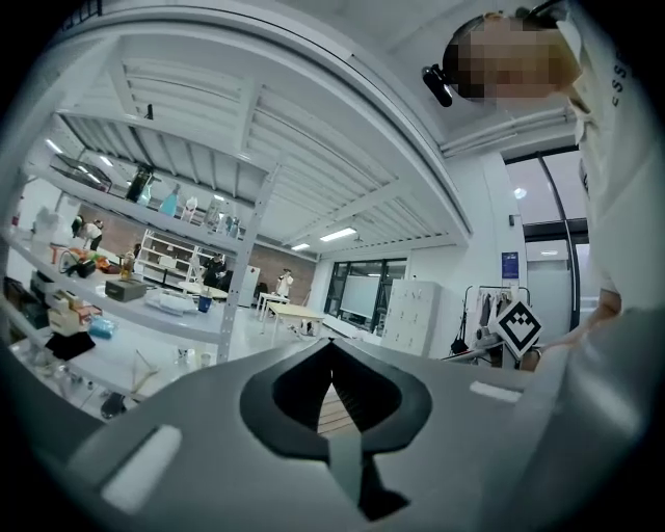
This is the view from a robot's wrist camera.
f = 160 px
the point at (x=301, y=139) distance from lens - 1.6 metres
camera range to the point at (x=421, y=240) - 3.4 metres
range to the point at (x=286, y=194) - 2.8 metres
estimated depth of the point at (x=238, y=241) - 0.6 metres
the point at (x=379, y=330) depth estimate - 4.0 metres
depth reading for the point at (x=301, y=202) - 3.0 metres
